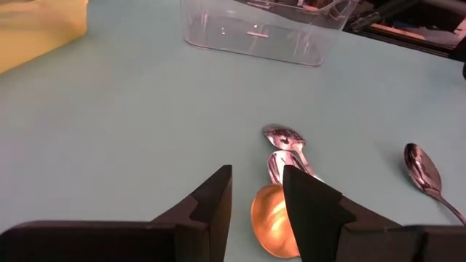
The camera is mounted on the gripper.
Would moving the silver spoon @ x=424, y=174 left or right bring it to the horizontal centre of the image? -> left
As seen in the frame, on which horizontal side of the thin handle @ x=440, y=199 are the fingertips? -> left
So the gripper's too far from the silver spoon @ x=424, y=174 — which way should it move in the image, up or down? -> down
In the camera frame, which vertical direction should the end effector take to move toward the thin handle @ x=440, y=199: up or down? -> down
